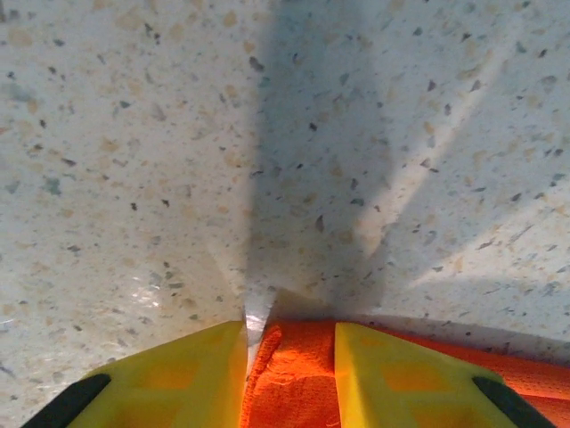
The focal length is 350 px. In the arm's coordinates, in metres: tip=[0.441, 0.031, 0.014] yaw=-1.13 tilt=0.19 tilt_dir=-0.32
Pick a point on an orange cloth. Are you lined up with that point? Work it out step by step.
Orange cloth: pixel (291, 387)
Spot straight below the gripper: (289, 341)
Gap right in the picture ≈ 0.000 m
Gap up in the picture ≈ -0.016 m
Picture right, in the arm's axes = (cos(yaw), sin(yaw)) = (cos(-1.13), sin(-1.13)) = (0.427, -0.904)
Picture up, in the arm's axes = (-sin(yaw), cos(yaw)) = (0.904, 0.427)
Move = gap right × picture right + gap up × picture up = 0.000 × (0.427, -0.904) + (-0.016) × (0.904, 0.427) = (-0.014, -0.007) m
New position = tip + move = (0.441, 0.031) + (-0.014, -0.007) = (0.427, 0.024) m
Length of the move = √((-0.014)² + (-0.007)²) = 0.016 m
Lined up (within 0.02 m)? 0.016 < 0.02, so yes
